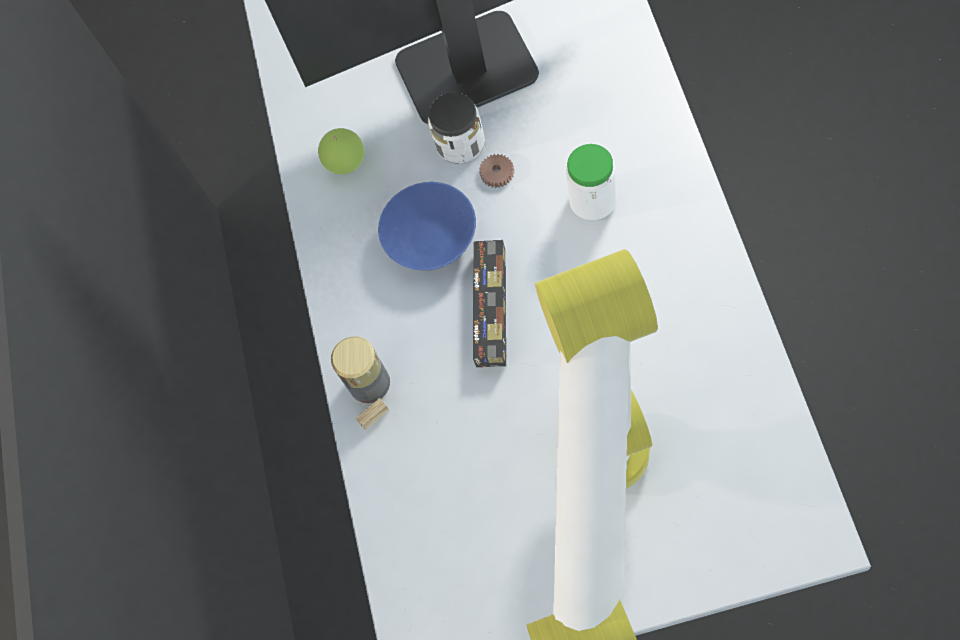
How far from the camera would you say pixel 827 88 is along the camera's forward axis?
292.6cm

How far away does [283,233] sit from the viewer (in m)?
2.968

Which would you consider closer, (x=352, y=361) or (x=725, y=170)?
(x=352, y=361)

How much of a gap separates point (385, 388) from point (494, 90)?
1.846 ft

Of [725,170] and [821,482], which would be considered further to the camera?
[725,170]

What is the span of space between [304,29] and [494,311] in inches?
20.50

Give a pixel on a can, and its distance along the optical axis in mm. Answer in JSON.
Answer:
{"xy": [360, 369], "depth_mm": 1683}

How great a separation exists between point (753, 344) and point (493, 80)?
64.0cm

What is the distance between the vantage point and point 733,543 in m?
1.637

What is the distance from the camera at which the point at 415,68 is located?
2015 millimetres

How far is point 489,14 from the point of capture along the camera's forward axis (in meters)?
2.040

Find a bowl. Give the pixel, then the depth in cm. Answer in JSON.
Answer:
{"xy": [427, 226], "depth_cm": 189.6}

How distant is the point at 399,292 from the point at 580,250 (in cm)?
29.8

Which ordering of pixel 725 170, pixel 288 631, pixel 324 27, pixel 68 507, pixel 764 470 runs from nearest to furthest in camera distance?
pixel 68 507
pixel 764 470
pixel 324 27
pixel 288 631
pixel 725 170

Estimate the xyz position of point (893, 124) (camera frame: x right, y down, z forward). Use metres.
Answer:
(1.025, -0.485, 2.862)

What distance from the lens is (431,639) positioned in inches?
64.54

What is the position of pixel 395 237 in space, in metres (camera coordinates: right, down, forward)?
(-0.138, -0.134, 1.881)

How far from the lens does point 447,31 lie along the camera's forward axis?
1.860 metres

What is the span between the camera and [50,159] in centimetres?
188.6
